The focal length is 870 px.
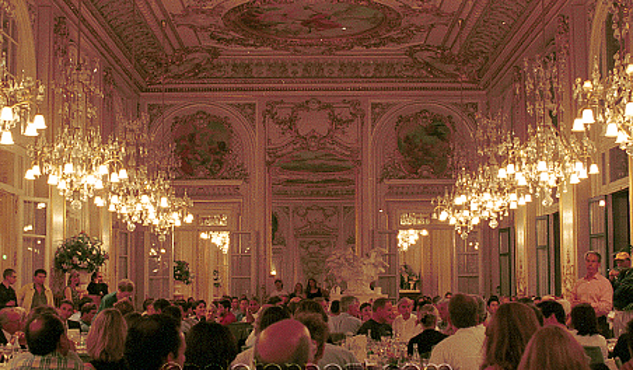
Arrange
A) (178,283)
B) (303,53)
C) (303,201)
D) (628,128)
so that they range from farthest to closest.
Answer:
(303,201), (178,283), (303,53), (628,128)

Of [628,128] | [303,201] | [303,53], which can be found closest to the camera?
[628,128]

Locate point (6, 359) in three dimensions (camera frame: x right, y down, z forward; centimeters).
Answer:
(-276, 155, 779)

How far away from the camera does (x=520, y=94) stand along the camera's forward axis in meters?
17.9

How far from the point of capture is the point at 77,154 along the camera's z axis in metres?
10.9

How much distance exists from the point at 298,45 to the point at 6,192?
9.33 m

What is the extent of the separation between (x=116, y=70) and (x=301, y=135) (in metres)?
4.98

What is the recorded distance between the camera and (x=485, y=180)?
48.1 ft

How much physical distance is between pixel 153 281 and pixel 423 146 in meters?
7.53

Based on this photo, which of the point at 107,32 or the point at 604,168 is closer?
the point at 604,168

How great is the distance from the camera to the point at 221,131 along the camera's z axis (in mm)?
21914

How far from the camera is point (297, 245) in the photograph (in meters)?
37.2

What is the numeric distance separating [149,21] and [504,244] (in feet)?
30.6

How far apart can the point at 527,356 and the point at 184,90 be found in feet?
63.3

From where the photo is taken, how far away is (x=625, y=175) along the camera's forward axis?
12.7m

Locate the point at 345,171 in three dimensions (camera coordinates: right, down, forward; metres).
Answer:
(1.08, -0.50, 32.49)

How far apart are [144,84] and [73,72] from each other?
444 inches

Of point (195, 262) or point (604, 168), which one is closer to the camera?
point (604, 168)

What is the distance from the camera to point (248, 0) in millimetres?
17393

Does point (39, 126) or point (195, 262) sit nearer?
point (39, 126)

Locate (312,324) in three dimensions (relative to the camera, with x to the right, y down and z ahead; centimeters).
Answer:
(-2, 83, 517)

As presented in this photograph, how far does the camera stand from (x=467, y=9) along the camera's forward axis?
17635 mm

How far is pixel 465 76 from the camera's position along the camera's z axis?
2152cm
